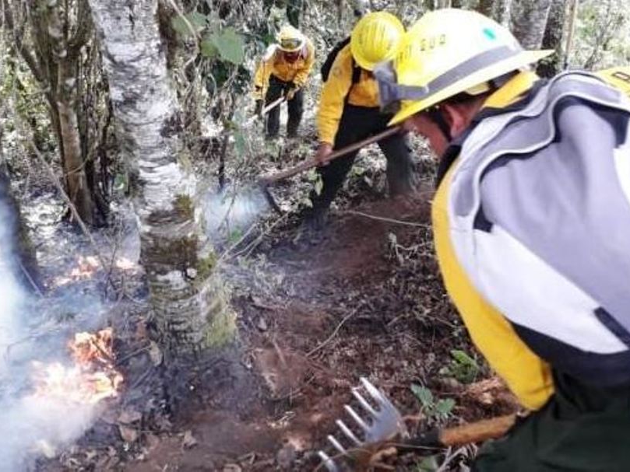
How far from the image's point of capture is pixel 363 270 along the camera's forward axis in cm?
527

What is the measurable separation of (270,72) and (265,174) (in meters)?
1.72

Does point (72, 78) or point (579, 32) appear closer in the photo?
point (72, 78)

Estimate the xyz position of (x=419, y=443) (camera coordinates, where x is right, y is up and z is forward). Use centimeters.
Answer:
(41, -82, 260)

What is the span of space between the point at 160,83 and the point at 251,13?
1751 millimetres

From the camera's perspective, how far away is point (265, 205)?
6.85m

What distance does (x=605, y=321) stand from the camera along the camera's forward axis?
139 centimetres

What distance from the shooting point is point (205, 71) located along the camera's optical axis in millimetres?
4252

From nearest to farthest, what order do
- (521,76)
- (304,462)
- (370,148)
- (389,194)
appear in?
(521,76), (304,462), (389,194), (370,148)

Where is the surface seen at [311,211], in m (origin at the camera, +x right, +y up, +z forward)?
(-0.03, 0.23, 6.20)

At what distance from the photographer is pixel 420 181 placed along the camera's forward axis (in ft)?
21.9

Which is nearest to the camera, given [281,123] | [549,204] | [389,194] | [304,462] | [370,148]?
[549,204]

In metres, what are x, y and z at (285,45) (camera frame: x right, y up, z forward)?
(-0.35, 2.24, 7.70)

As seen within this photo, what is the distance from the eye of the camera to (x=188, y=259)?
11.1 ft

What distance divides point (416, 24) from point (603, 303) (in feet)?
3.78

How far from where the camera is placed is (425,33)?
2.04 meters

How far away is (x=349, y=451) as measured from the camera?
280cm

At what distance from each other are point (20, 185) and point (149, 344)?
5.50m

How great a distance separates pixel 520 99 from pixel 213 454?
8.20 feet

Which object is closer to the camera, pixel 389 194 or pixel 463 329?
pixel 463 329

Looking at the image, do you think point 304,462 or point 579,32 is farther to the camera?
point 579,32

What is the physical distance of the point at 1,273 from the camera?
19.4 feet

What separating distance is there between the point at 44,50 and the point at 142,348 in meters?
2.72
